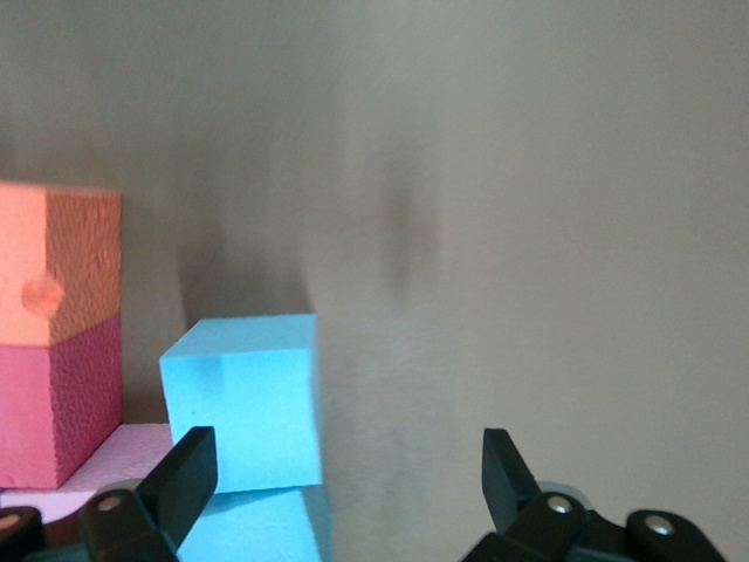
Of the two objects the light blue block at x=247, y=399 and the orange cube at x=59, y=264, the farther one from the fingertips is the orange cube.
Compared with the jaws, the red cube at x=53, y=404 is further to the left in the image.
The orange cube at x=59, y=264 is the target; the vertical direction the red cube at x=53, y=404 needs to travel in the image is up.
